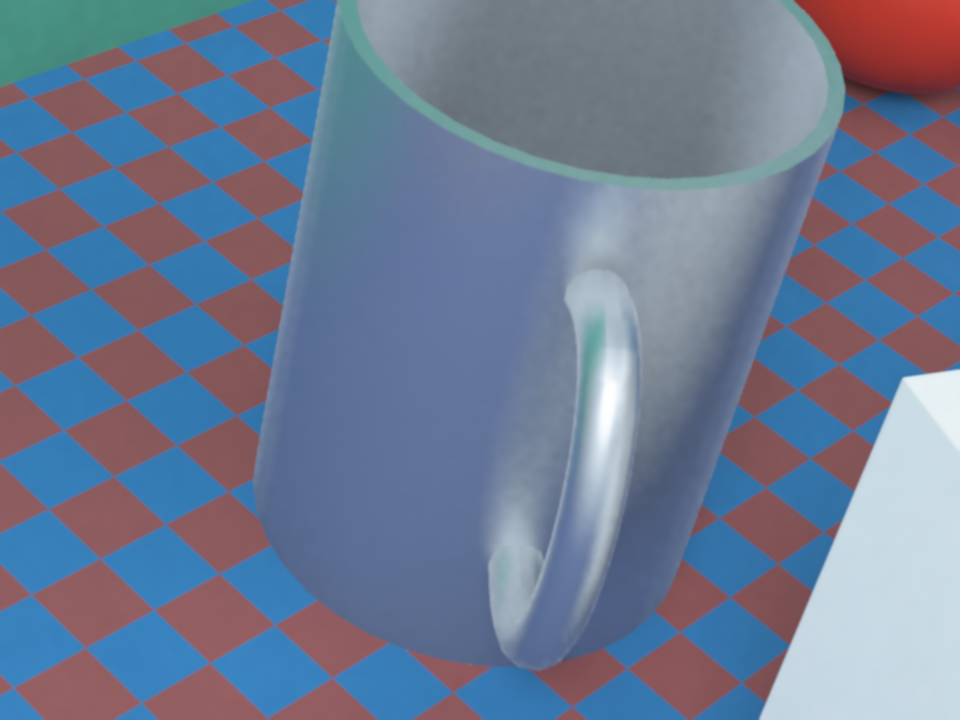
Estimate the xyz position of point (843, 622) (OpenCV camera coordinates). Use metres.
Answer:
(0.054, 0.039, 0.328)

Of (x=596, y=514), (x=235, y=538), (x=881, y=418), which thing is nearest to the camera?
(x=596, y=514)

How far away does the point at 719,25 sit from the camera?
1.347ft

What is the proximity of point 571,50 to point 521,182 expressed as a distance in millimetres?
88

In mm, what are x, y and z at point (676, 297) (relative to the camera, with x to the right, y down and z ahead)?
(32, -10, 362)

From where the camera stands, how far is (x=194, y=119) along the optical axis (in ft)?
1.74

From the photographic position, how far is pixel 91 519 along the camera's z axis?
42.4cm

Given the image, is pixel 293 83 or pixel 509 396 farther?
pixel 293 83

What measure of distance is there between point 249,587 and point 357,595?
0.02m

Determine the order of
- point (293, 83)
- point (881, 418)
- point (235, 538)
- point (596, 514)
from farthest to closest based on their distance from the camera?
point (293, 83) → point (881, 418) → point (235, 538) → point (596, 514)

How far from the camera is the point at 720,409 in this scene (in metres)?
0.40

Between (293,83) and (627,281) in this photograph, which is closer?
(627,281)

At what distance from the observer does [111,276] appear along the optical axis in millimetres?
479

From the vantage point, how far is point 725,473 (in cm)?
46.9

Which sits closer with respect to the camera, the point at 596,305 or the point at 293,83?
the point at 596,305

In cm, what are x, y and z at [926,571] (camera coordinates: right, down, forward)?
(6.2, 2.9, 30.8)

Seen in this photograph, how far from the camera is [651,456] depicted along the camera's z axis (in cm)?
38.9

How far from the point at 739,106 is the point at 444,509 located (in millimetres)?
94

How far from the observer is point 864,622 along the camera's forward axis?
32.3 cm

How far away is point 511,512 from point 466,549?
1.2 centimetres

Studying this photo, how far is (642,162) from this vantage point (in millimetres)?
436

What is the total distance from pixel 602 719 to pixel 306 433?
0.250 feet

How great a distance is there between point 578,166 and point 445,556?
9.0cm
